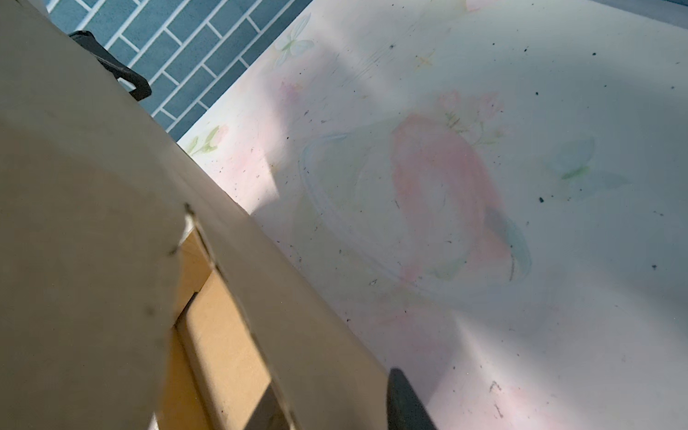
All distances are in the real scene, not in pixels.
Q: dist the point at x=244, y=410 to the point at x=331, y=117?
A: Measured in 3D, the distance from the point at x=244, y=410 to the point at x=331, y=117 is 12.3 in.
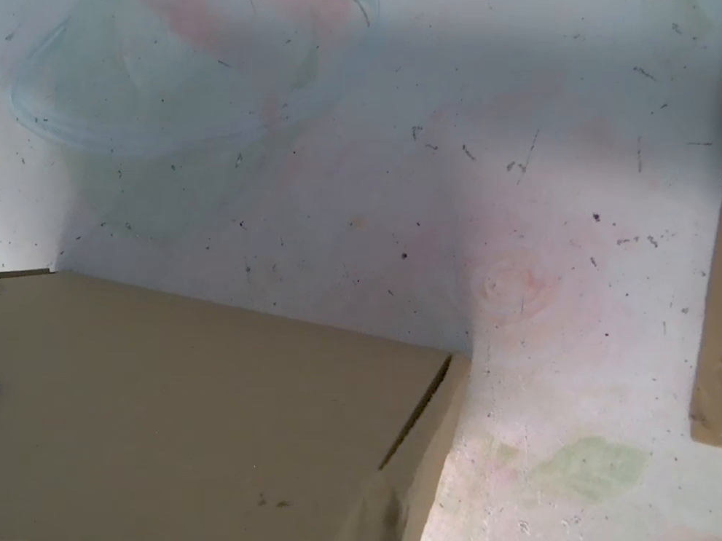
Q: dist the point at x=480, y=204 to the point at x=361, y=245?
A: Measured in 3D, the distance from the point at x=480, y=204 to the point at x=361, y=245 is 2.6 in.
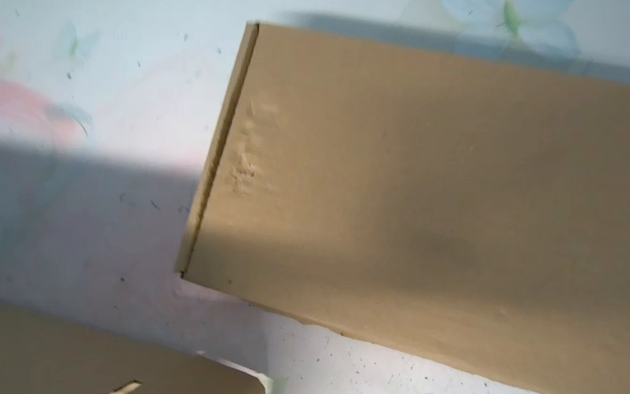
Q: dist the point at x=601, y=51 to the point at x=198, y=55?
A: Measured in 3D, the distance from the point at x=601, y=51 to the point at x=198, y=55 is 12.4 in.
